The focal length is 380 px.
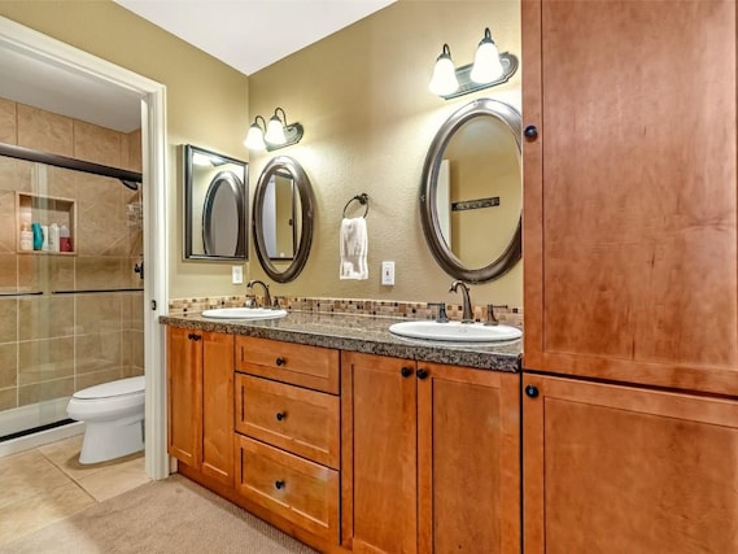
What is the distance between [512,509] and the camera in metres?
0.99

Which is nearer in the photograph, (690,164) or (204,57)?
(690,164)

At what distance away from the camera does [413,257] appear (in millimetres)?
1875

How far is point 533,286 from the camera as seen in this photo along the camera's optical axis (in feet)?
3.24

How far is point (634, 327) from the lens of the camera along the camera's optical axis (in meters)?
0.86

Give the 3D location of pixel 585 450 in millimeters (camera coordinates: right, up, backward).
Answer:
(528, -423, -907)

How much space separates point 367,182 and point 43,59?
5.13 feet

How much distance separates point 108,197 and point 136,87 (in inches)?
61.3

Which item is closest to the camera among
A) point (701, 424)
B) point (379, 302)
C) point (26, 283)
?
point (701, 424)

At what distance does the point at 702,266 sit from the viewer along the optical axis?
788 mm

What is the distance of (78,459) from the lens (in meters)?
2.34

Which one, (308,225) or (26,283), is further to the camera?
(26,283)

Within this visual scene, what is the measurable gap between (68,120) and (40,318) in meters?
1.54

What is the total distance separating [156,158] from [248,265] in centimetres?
83

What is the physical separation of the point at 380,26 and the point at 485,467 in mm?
2097

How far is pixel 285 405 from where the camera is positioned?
1.53 m

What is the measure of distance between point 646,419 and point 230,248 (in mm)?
2316

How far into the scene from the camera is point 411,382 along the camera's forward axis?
117cm

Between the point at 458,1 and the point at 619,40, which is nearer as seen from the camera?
the point at 619,40

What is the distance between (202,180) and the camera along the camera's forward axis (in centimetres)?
238

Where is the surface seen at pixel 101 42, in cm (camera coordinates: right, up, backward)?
(-132, 116, -195)

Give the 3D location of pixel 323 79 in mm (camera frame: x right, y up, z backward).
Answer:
(-263, 1157, -2256)

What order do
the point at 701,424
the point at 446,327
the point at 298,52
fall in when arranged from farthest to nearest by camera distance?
1. the point at 298,52
2. the point at 446,327
3. the point at 701,424
